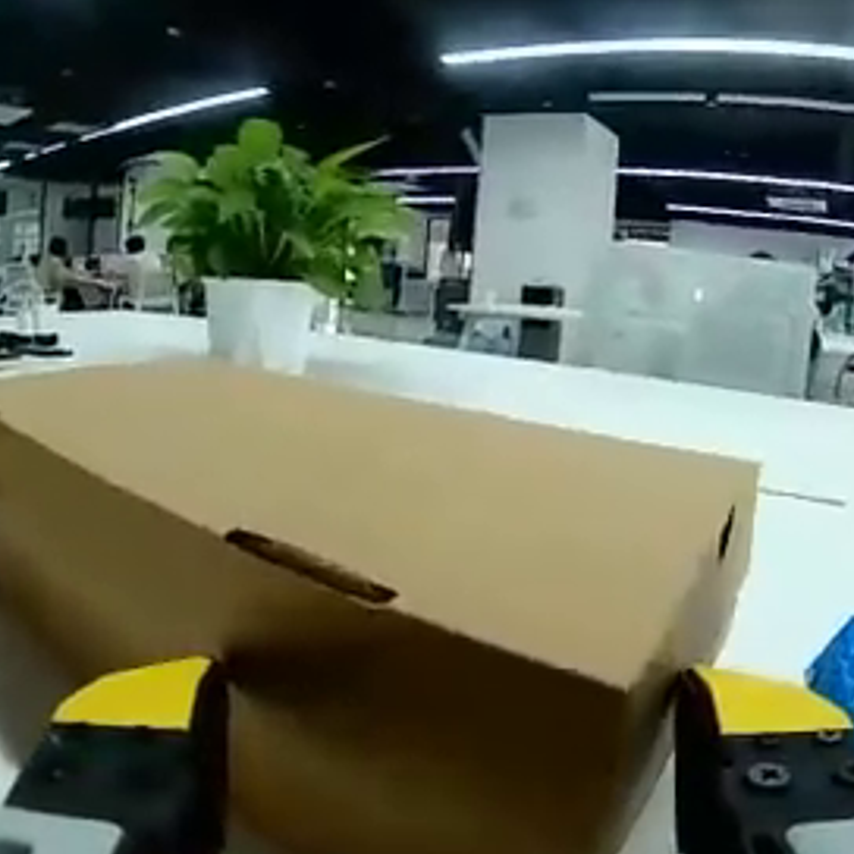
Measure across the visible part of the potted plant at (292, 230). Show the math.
True span: about 27.6 cm
Endpoints: (191, 281), (377, 188)
Apparent span = sqrt((377 - 191)^2 + (281 - 188)^2) = 208 px
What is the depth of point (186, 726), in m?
0.082
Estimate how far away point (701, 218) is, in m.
5.364
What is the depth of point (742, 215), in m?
5.216
